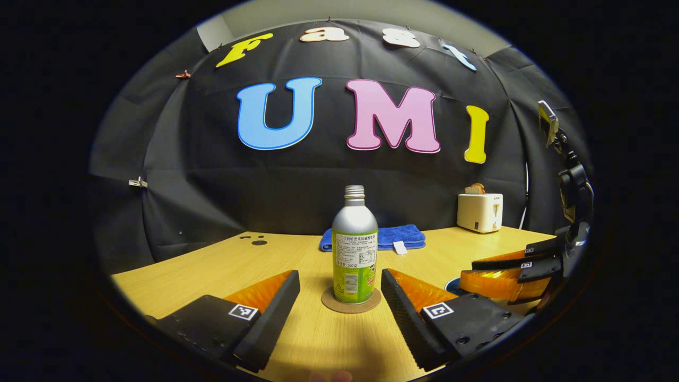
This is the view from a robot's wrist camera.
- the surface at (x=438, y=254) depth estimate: 365 mm
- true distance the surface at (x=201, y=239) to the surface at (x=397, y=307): 728 mm
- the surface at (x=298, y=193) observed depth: 546 mm
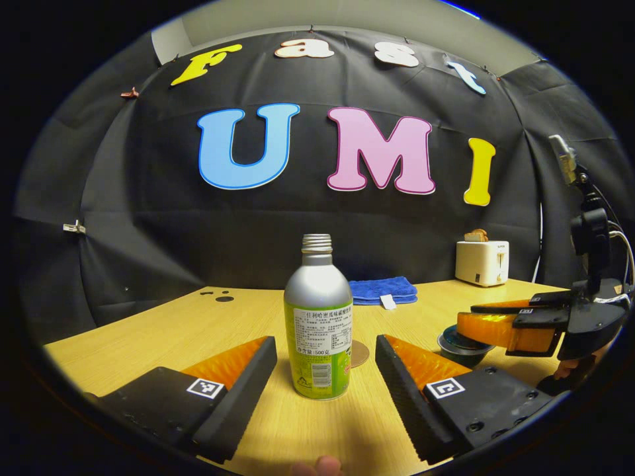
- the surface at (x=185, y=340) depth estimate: 277 mm
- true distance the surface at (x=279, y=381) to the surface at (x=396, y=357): 187 mm
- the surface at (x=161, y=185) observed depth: 510 mm
